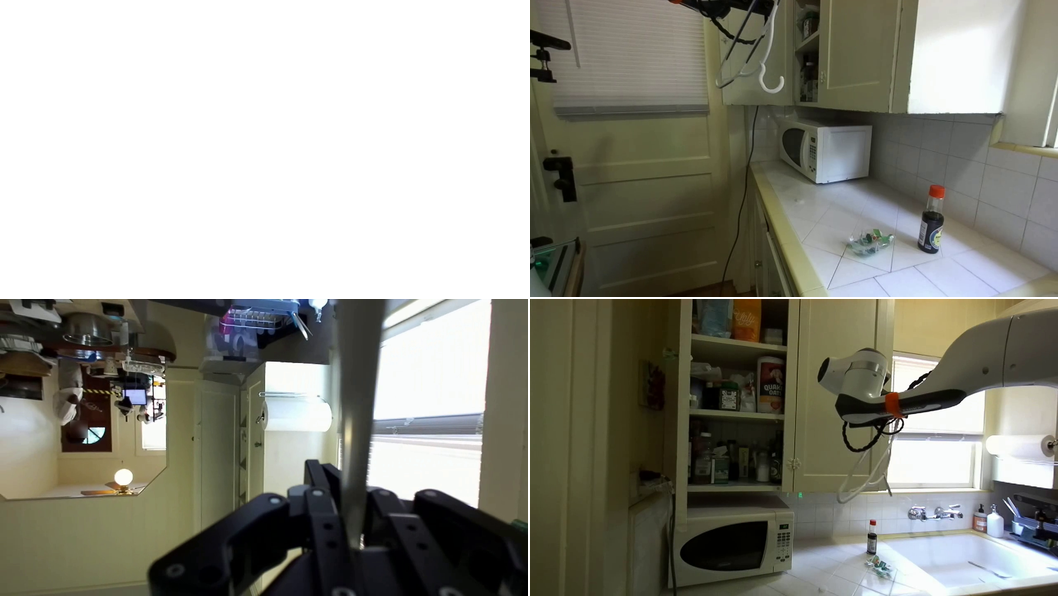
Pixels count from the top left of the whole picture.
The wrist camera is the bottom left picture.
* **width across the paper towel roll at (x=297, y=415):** 14.7 cm.
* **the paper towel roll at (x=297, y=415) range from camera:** 128.5 cm.
